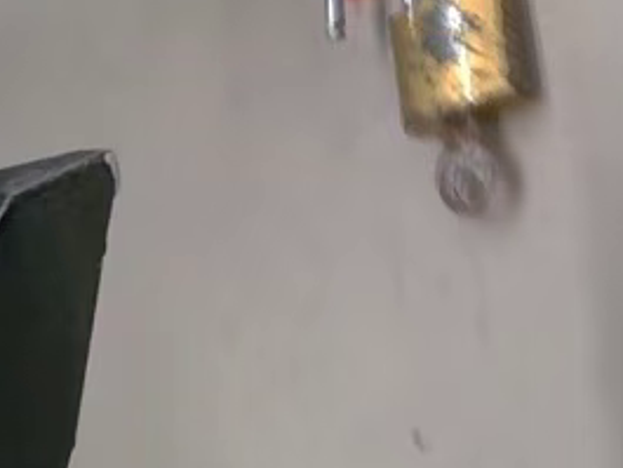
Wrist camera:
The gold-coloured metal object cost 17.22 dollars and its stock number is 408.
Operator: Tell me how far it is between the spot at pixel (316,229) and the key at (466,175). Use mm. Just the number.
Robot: 38
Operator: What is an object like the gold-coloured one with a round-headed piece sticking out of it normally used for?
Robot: locking things shut
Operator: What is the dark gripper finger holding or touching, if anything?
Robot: nothing that can be seen
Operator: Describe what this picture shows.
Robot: A blurry, shiny gold-coloured object that looks like a padlock with a round-headed key in it is near the top of a plain pale grey surface, with a dark gripper finger at the left edge.
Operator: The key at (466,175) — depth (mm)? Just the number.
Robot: 158
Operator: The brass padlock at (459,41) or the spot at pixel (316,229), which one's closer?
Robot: brass padlock at (459,41)
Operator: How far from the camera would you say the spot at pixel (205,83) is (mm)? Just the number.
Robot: 220
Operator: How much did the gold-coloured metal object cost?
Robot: 17.22 dollars
